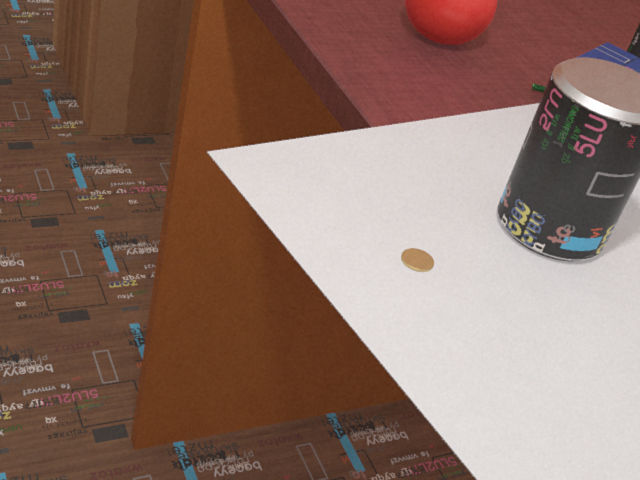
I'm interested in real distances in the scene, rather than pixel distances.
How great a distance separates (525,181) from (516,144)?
0.131 m

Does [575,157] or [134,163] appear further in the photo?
[134,163]

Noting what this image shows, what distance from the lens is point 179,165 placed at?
108.1cm

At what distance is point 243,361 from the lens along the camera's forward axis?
1.350 metres

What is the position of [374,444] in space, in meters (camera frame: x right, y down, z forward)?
(0.086, 0.324, 1.489)

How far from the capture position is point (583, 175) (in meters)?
0.556

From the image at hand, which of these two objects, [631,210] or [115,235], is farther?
[115,235]

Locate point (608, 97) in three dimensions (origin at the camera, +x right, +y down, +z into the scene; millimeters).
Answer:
(167, -82, 543)

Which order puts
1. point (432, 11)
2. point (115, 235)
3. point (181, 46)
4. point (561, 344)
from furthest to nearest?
point (181, 46), point (115, 235), point (432, 11), point (561, 344)

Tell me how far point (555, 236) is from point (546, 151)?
0.055 metres

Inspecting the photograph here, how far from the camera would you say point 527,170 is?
581mm

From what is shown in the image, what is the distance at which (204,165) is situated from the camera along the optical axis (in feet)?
3.593

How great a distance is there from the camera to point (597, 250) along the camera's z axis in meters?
0.598

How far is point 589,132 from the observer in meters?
0.541

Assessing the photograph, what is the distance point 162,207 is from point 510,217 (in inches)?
52.34

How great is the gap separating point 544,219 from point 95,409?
100.7 centimetres

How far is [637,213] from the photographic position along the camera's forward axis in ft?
2.185
